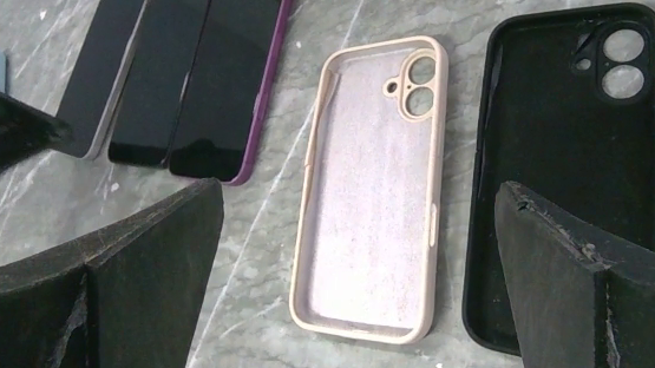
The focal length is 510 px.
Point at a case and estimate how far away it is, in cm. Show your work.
Position in the image: (367, 236)
Edge pixels: (358, 338), (385, 43)
Size in the image = √((385 − 358)² + (338 − 43)²) = 296 px
Actual size ≈ 15.4 cm
Distance = focal length × actual size / size in the image = 510 × 15.4 / 296 = 26.5 cm
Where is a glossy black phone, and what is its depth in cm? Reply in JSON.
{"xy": [176, 11], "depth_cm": 38.6}
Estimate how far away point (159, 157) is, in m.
0.347
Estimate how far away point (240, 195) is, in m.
0.312
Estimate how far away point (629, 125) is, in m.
0.212
